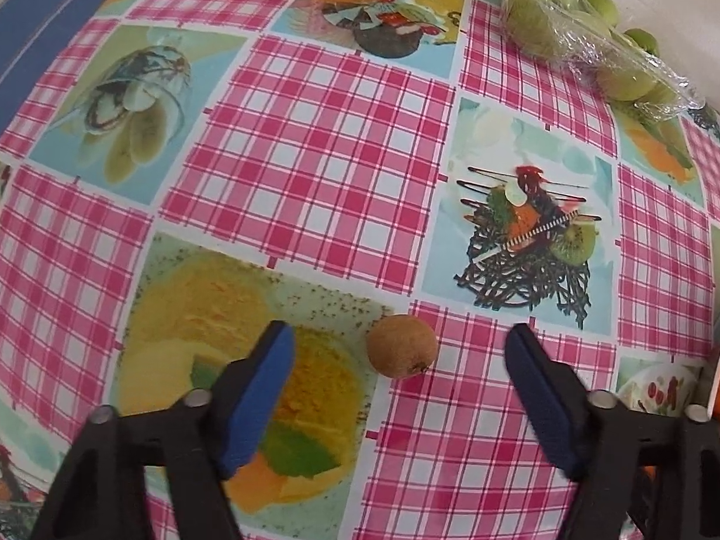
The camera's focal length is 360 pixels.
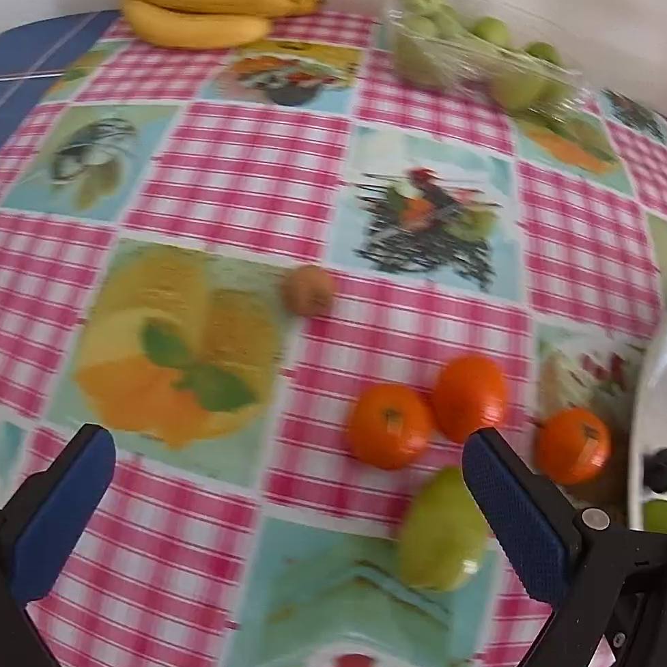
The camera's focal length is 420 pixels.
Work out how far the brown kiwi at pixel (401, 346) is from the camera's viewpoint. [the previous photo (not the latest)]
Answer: About 12.4 centimetres.
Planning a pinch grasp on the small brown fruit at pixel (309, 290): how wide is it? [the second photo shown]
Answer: About 2.6 centimetres.
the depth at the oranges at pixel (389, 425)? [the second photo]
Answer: About 15.8 centimetres.
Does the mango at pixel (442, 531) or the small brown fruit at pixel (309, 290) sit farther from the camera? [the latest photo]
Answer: The small brown fruit.
